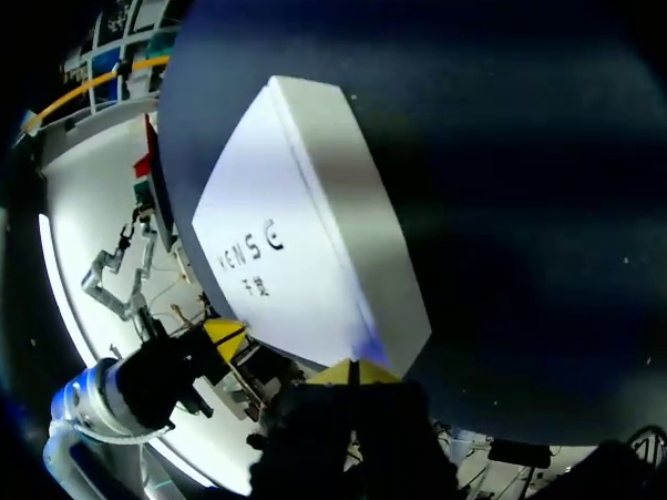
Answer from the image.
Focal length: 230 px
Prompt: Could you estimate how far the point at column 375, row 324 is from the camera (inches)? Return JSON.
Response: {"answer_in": 3.5}

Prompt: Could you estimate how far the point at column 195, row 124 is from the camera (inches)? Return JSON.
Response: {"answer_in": 9.7}

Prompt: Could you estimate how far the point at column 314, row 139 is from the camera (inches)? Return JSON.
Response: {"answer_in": 3.1}

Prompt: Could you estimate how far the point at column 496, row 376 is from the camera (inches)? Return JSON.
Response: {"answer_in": 3.6}

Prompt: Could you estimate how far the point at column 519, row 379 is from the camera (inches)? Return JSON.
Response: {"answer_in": 3.2}

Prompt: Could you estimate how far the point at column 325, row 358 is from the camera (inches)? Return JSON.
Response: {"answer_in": 5.2}

